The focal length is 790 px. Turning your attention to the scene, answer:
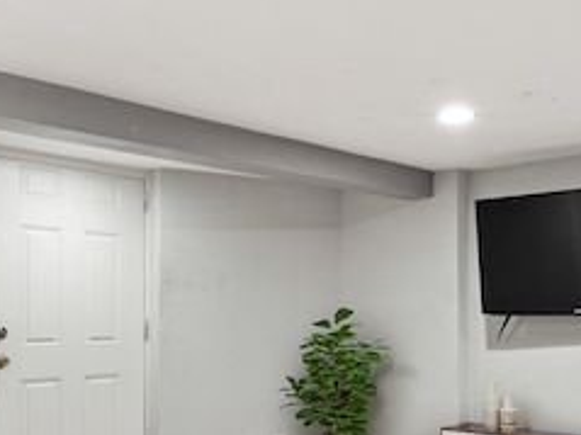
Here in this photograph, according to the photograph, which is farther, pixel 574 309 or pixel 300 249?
pixel 300 249

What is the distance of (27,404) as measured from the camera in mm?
4437

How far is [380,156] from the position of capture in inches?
184

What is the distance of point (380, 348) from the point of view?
210 inches

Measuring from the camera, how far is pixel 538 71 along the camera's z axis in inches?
121

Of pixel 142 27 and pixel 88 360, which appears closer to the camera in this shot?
pixel 142 27

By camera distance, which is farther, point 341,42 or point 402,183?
point 402,183

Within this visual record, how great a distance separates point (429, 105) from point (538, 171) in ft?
4.72

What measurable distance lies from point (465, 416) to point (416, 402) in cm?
36

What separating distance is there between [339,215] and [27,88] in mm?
2890

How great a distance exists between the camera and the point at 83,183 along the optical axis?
4839mm

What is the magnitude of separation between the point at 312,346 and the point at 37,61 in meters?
2.87

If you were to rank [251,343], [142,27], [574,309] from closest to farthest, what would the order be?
[142,27] → [574,309] → [251,343]

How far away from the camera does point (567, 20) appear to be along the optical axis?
8.40 ft

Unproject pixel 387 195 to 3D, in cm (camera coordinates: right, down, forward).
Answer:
(63, -13, 504)

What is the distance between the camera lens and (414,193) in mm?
5038

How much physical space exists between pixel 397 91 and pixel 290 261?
7.48 ft

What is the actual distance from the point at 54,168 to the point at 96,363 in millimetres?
1181

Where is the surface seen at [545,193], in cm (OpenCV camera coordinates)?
(149, -13, 458)

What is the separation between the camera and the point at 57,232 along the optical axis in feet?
15.4

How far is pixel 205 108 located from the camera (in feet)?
11.9

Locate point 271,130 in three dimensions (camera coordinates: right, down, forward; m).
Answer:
(-0.09, -0.43, 4.06)

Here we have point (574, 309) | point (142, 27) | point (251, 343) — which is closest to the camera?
point (142, 27)
